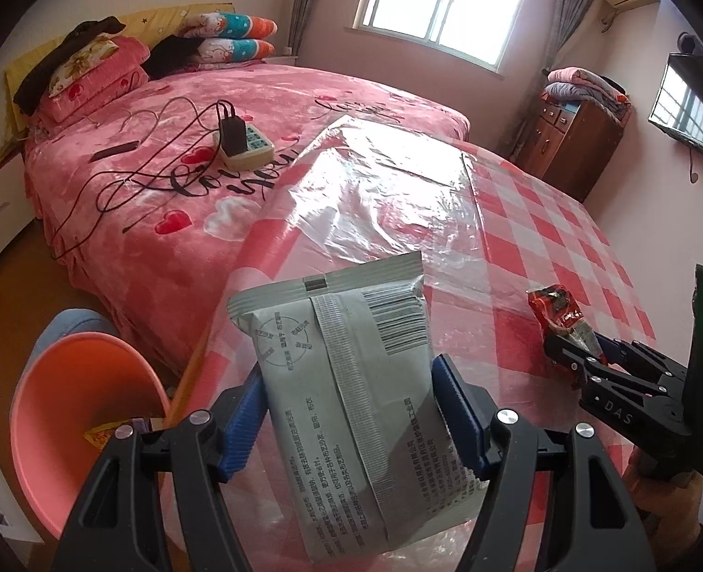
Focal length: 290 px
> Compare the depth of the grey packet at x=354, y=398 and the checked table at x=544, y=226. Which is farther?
the checked table
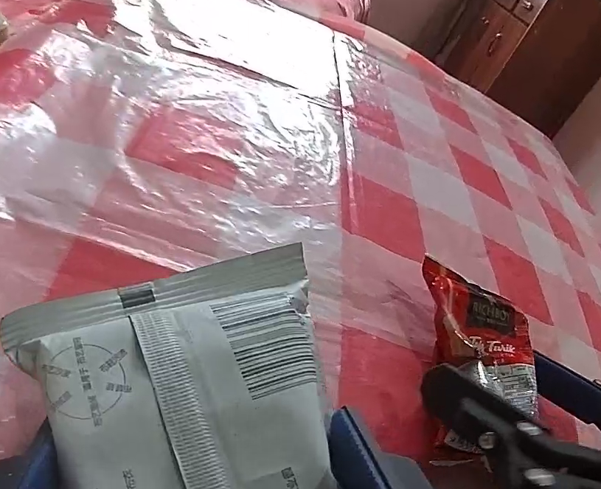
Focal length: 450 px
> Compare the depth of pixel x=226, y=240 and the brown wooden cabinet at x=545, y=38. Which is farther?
the brown wooden cabinet at x=545, y=38
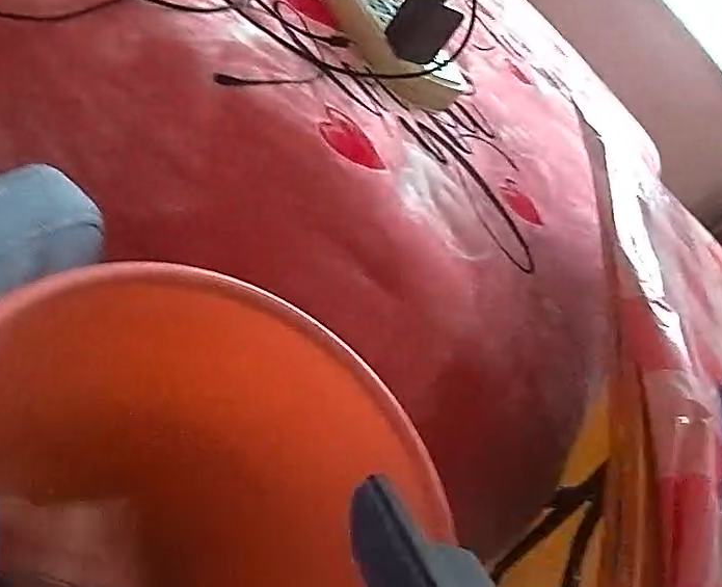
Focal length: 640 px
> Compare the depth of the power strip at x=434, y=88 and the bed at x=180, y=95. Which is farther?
the power strip
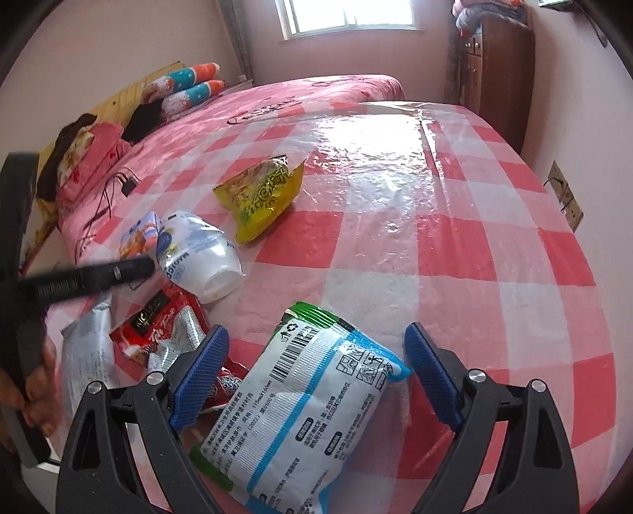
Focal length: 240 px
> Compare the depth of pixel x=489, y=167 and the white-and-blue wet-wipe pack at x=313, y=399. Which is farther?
pixel x=489, y=167
